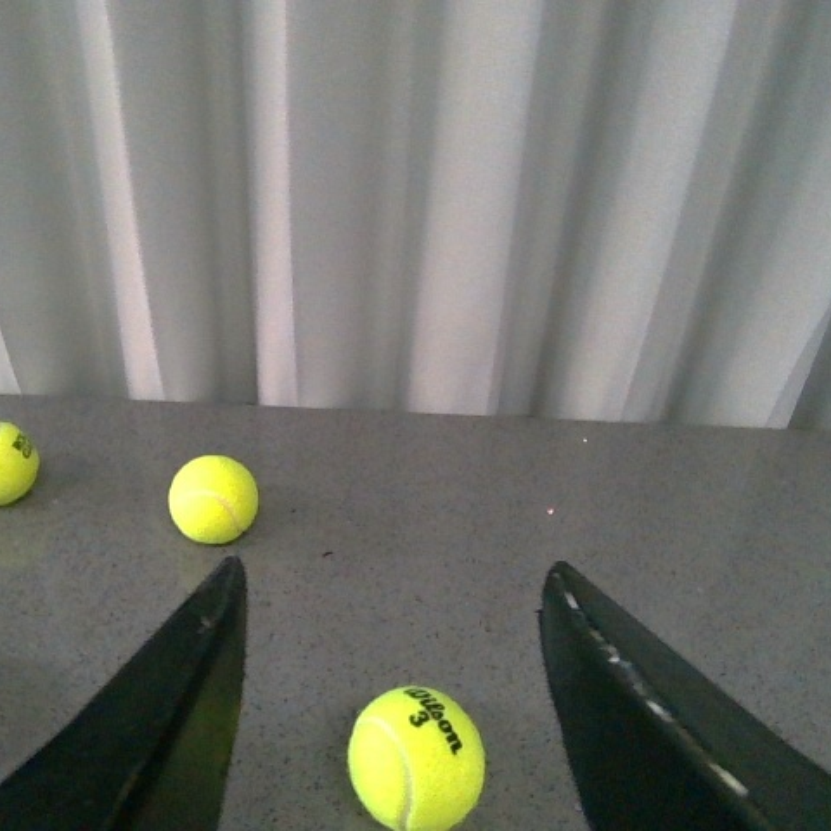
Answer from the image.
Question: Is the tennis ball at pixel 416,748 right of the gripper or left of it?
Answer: right

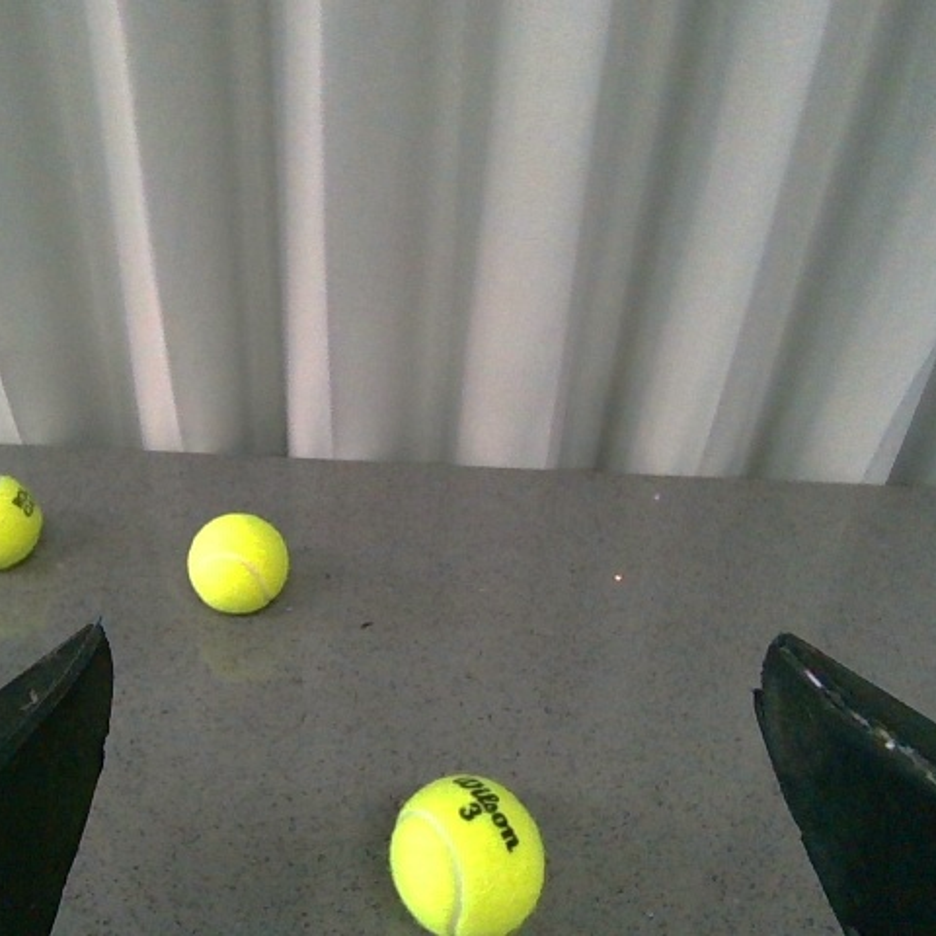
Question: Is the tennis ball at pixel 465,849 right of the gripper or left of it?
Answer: right

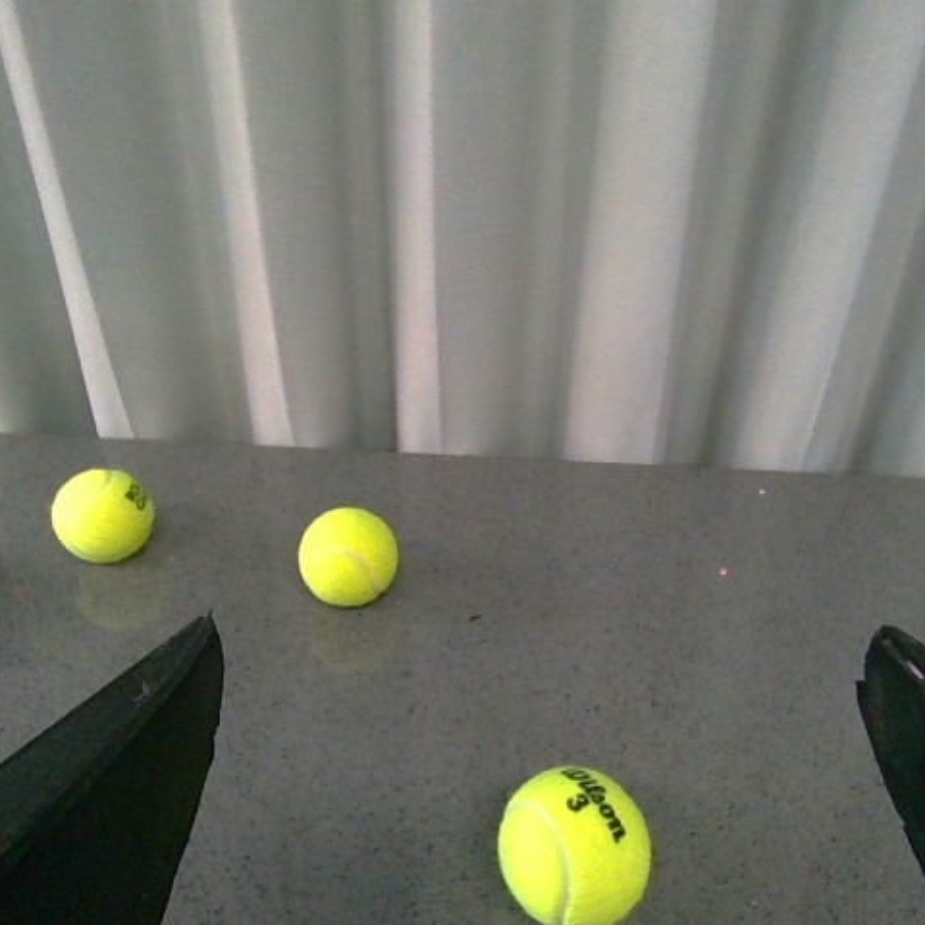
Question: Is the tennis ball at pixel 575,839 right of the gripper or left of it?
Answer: right

